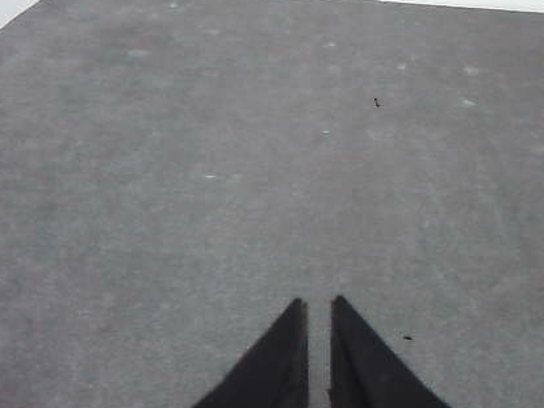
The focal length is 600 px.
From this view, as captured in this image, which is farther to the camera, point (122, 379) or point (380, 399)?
point (122, 379)

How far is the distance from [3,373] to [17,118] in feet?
0.748

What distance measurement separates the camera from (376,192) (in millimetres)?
372

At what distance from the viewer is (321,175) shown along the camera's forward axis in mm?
386

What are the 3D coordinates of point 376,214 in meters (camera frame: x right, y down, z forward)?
(0.062, 0.006, 0.353)

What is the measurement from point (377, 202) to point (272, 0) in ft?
1.307

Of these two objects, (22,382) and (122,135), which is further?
(122,135)

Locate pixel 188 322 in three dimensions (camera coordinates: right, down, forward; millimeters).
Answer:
(-38, 54, 282)

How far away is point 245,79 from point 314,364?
0.300m

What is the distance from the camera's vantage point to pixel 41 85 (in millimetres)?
477

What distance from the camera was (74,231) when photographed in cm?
33.4

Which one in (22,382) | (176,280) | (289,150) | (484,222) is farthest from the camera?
(289,150)

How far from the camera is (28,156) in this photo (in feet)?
1.290

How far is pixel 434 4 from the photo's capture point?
69.3 centimetres

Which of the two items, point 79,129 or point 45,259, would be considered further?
point 79,129

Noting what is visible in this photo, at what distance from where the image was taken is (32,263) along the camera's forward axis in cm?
31.3

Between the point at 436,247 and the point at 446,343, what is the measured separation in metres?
0.070

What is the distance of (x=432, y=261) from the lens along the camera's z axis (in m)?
0.319

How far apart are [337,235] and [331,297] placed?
49 millimetres

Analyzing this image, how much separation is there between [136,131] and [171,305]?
17.1 cm

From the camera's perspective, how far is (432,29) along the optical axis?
2.044 feet

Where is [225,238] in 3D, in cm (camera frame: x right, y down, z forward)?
(-2.5, 1.9, 33.2)

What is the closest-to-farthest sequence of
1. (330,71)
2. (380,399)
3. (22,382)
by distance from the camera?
(380,399)
(22,382)
(330,71)
